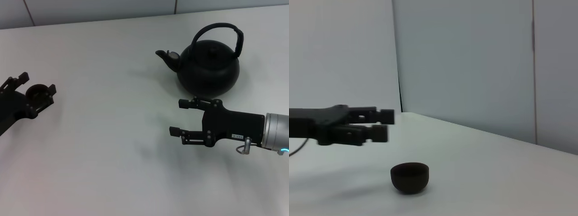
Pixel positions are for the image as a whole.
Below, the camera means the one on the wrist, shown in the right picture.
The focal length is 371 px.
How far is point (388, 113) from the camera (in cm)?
50.5
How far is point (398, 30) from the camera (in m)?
0.905
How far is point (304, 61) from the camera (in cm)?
81.2
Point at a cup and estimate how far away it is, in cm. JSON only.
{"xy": [410, 177], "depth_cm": 46.8}
